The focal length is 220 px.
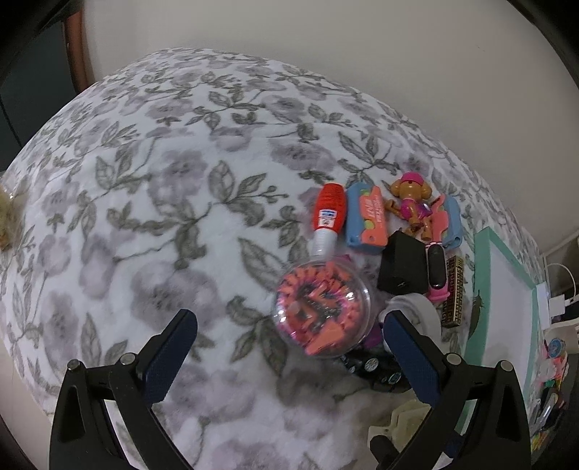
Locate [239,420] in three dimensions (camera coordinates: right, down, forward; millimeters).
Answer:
(-35, 123, 121)

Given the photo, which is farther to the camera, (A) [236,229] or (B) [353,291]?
(A) [236,229]

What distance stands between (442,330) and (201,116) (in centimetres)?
37.8

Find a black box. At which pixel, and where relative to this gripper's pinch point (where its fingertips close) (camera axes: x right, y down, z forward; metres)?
(404, 267), offset (0.096, -0.019, 0.036)

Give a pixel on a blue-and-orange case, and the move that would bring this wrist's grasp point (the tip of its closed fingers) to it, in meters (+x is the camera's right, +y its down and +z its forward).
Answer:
(366, 220), offset (0.069, -0.060, 0.059)

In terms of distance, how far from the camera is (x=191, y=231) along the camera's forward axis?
0.172m

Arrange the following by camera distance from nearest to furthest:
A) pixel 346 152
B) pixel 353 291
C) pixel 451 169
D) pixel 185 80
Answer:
pixel 353 291
pixel 346 152
pixel 185 80
pixel 451 169

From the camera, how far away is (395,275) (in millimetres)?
162

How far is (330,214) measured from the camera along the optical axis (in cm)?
18.3

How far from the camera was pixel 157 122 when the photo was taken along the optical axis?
0.220 meters

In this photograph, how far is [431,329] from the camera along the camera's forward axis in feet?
0.421

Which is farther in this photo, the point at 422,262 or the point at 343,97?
the point at 343,97

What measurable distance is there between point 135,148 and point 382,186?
0.295 metres

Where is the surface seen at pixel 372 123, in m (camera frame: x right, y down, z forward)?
(0.136, -0.203, 0.301)

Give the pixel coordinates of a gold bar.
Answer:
(452, 293)

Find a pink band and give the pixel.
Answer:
(439,271)

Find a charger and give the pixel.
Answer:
(557, 300)

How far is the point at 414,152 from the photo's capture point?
0.294 meters

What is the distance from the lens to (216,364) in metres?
0.136

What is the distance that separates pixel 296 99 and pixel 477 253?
352 mm

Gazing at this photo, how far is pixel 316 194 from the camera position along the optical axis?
213mm

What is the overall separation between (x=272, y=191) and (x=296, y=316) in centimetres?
12.1

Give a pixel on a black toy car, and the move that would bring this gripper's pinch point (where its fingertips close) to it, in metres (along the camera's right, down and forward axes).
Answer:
(372, 365), offset (0.057, 0.044, -0.003)
